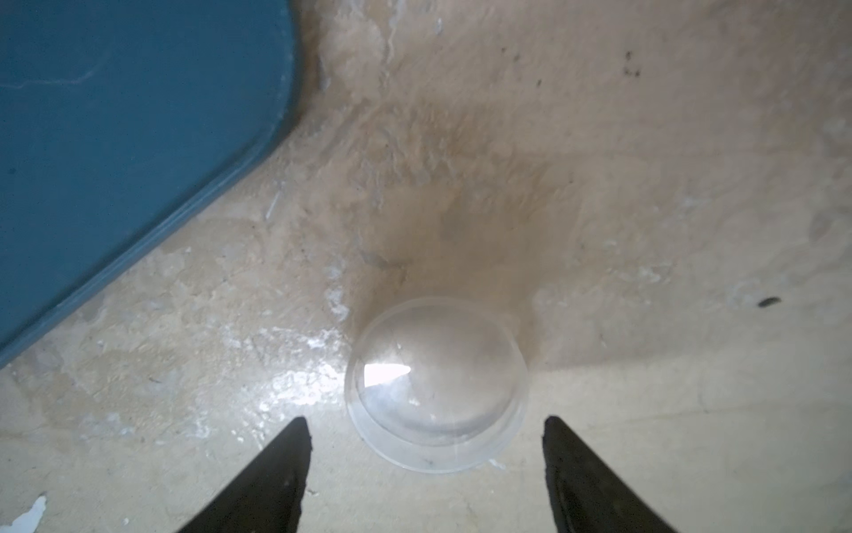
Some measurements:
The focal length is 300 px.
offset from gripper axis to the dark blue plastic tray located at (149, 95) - 8.4 centimetres to the left, then 9.0 centimetres up
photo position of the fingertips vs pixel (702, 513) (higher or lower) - higher
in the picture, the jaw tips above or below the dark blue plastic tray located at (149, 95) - below
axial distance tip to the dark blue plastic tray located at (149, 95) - 3.8 centimetres
